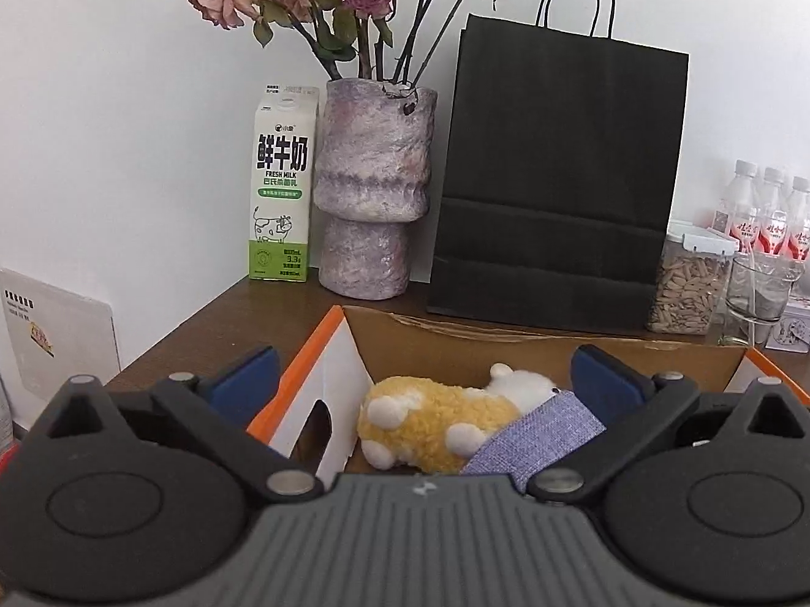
<question>Could the gripper sweep through the whole left half of the photo and hit the part of the purple cloth at <557, 427>?</question>
<answer>No</answer>
<question>Of two statements, 'the purple cloth at <557, 427> is left of the centre' and 'the purple cloth at <557, 427> is right of the centre', which is false, the second or the first?</question>
<answer>The first</answer>
<question>From the camera's view, the space between the yellow plush toy and the white bottle at <799, 217> lies on which side of the white bottle at <799, 217>, left or right?</question>
<answer>Left</answer>
<question>Working up from the photo's lower edge, would the yellow plush toy be met sooner than the white bottle at <799, 217>?</question>
<answer>Yes</answer>
